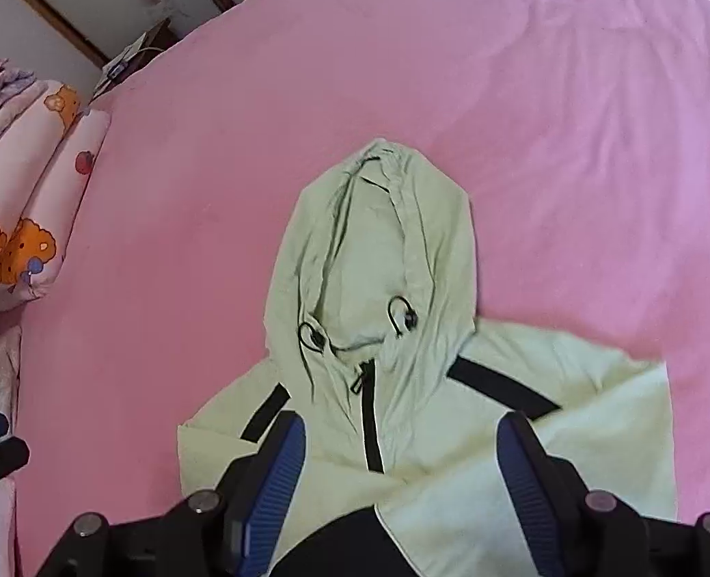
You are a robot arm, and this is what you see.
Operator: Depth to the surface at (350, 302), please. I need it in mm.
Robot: 433 mm.
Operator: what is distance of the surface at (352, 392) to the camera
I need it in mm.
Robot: 408 mm.
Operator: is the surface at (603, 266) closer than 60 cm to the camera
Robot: Yep.
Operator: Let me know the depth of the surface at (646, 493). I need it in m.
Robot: 0.248 m.
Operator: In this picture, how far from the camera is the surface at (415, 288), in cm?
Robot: 39.7 cm.
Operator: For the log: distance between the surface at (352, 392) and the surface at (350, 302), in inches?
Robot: 3.6 in.
